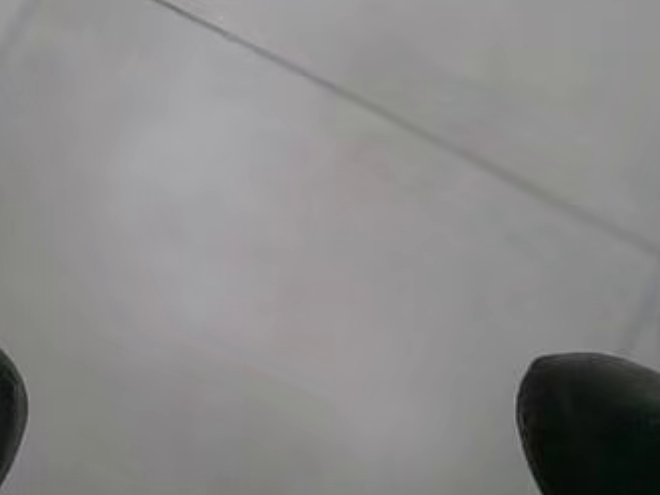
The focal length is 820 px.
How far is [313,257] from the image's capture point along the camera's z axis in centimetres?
67.0

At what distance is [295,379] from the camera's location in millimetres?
655

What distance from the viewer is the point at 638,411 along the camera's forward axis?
84 millimetres

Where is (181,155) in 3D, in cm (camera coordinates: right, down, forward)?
(-12.3, -7.6, 66.3)

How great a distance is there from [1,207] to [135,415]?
8.00 inches

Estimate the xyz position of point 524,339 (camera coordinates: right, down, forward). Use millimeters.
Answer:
(156, 77, 695)

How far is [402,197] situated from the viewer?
26.95 inches

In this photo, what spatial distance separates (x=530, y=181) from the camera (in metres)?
0.705

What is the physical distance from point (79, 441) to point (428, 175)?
14.05 inches

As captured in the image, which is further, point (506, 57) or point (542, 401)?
point (506, 57)

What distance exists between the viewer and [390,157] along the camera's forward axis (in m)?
0.686

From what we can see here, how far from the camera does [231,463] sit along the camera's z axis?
63.7 centimetres

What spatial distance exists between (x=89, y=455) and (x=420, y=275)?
0.998 feet

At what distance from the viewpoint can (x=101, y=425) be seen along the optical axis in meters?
0.625

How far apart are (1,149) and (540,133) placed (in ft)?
1.460

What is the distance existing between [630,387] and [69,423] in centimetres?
59.7

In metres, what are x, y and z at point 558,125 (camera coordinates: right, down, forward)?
(0.185, -0.100, 0.711)

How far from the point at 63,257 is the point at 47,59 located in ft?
0.546

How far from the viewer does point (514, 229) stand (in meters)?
0.700

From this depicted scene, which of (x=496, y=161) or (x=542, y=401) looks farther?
(x=496, y=161)
